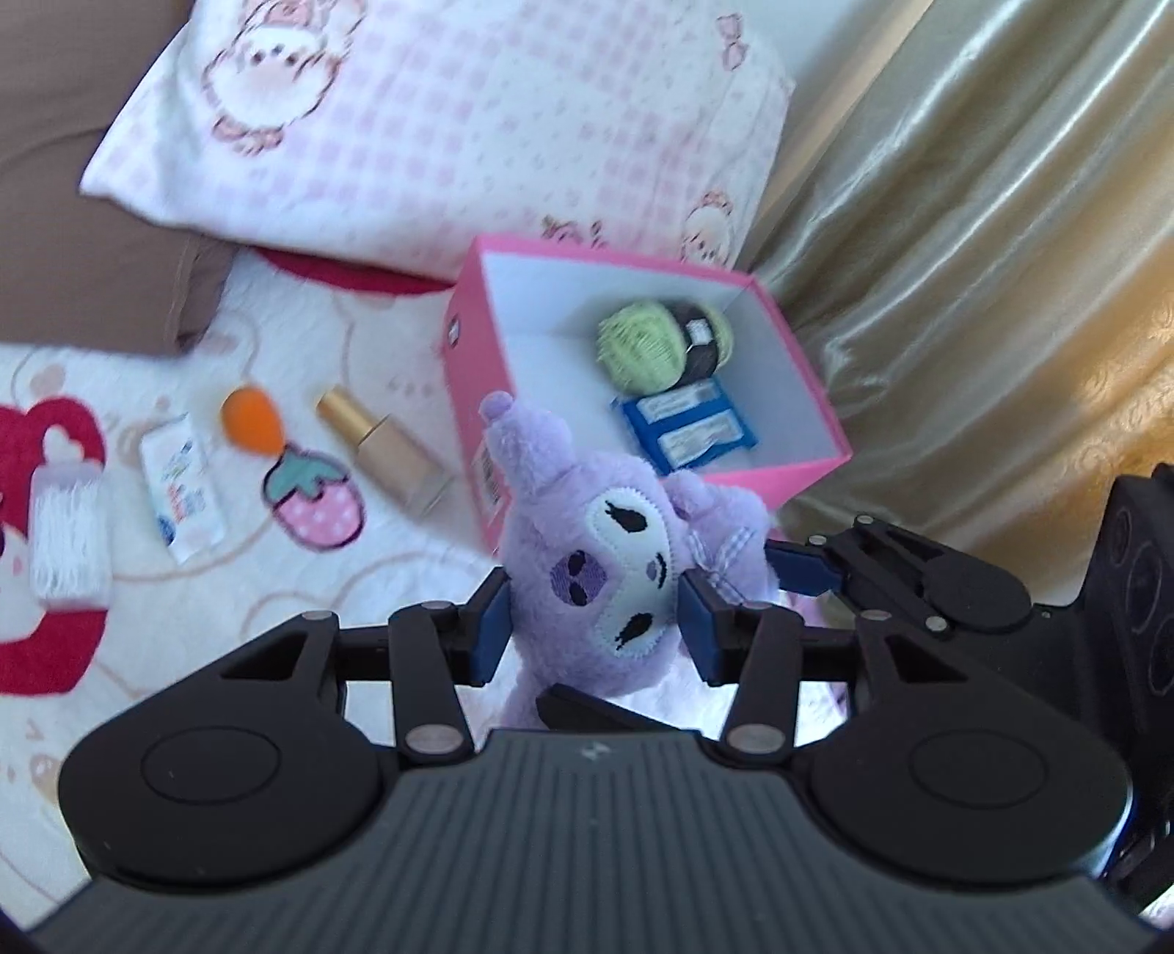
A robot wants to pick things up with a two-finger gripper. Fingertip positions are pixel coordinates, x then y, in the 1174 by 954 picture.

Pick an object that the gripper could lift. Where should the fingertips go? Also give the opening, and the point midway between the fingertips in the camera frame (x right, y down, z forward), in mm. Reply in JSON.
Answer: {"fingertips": [[208, 430], [294, 412]], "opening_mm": 65, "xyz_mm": [-231, -21, 320]}

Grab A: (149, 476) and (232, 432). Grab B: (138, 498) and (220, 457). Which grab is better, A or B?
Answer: B

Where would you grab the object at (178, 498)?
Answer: [[140, 504], [222, 467]]

